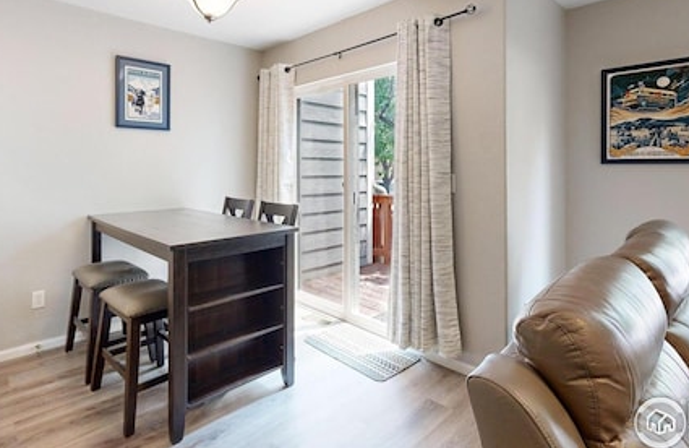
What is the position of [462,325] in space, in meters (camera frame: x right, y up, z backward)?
(0.71, -0.62, -2.62)

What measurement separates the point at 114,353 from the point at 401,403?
5.76 ft

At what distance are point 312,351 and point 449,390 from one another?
941 mm

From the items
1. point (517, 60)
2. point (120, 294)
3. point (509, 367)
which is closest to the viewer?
point (509, 367)

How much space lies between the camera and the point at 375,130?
3254mm

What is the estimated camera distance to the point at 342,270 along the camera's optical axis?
3.47 m

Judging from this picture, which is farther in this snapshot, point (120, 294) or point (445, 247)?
point (445, 247)

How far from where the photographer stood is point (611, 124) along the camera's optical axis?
2954 mm

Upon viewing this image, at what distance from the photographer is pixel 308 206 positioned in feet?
12.2

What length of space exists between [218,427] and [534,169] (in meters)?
2.34

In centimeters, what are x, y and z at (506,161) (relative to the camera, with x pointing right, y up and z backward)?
(89, 35, -237)

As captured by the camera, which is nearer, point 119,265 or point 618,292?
point 618,292

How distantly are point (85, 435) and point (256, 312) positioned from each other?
966 mm

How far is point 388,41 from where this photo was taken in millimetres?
2895

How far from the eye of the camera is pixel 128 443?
1834mm

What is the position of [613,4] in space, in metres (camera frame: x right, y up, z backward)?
(1.80, 1.49, -2.91)

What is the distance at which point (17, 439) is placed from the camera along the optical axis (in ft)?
5.92

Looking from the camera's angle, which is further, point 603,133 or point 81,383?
point 603,133

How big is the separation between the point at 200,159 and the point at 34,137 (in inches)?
47.5

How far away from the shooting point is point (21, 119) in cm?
253

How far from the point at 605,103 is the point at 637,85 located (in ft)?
0.64

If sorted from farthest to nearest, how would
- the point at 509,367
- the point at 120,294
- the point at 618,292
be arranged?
the point at 120,294 > the point at 618,292 > the point at 509,367

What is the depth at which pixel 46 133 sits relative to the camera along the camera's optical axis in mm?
2634
